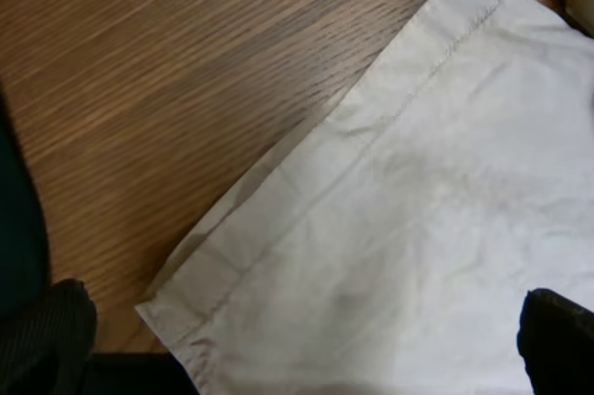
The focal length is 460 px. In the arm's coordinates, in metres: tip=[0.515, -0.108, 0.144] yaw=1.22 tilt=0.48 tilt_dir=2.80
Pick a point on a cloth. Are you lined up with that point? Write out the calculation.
Cloth: at (491, 179)
Where the gripper would land: (307, 214)
Error right in the image ~ 0.098 m
Error up in the image ~ 0.019 m
Image right, in the arm's axes = (cos(yaw), sin(yaw)) = (cos(1.22), sin(1.22)) = (0.344, 0.939)
Image up, in the arm's axes = (-sin(yaw), cos(yaw)) = (-0.939, 0.344)
Move = error right * image right + error up * image up = 0.098 * (0.344, 0.939) + 0.019 * (-0.939, 0.344) = (0.016, 0.099) m
Target = tip + move = (0.515, -0.108) + (0.016, 0.099) = (0.531, -0.009) m
Distance to move = sqrt(0.016**2 + 0.099**2) = 0.100 m
Lined up (within 0.02 m)? 0.100 >= 0.02, so no
